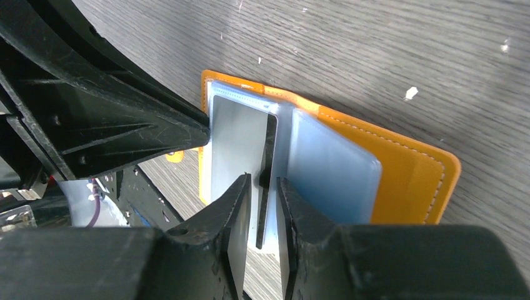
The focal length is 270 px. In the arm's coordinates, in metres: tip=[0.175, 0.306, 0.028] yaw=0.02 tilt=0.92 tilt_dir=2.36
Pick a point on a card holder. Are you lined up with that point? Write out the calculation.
Card holder: at (420, 175)
Where the gripper would land if it went straight down: (262, 180)
Offset right in the picture ≈ 0.074 m
Offset up in the picture ≈ 0.019 m
Picture right, in the arm's axes = (cos(yaw), sin(yaw)) = (cos(0.02), sin(0.02)) = (1.000, 0.020)
Picture up, in the arm's axes = (-sin(yaw), cos(yaw)) = (-0.020, 1.000)
Move = offset right × picture right + offset up × picture up = 0.074 × (1.000, 0.020) + 0.019 × (-0.020, 1.000) = (0.074, 0.020) m
New position = tip + move = (0.175, 0.306) + (0.074, 0.020) = (0.249, 0.326) m
Distance to move = √(0.074² + 0.020²) = 0.077 m
Lined up (within 0.02 m)? 0.077 ≥ 0.02, so no
